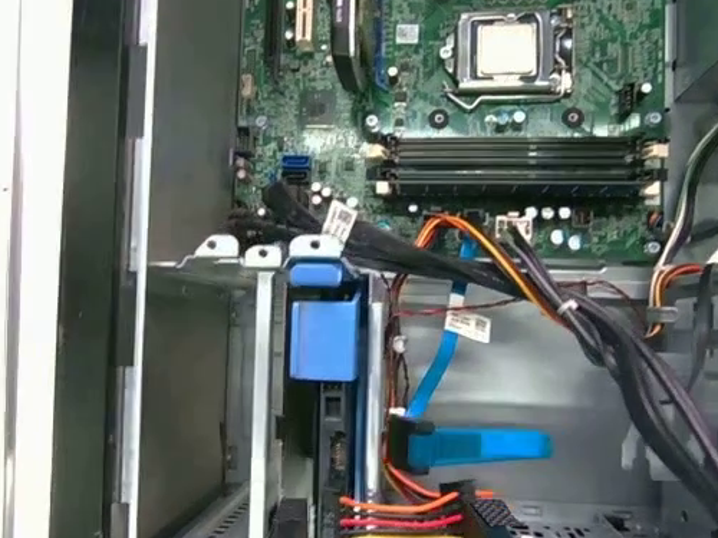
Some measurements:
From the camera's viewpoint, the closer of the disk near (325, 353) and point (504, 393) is the disk near (325, 353).
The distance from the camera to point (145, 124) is 0.193m.
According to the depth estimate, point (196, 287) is 0.290m from the camera.
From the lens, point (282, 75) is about 0.349m away.
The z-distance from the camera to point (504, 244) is 0.292m.
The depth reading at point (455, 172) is 0.326m.
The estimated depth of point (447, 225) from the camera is 0.299m.
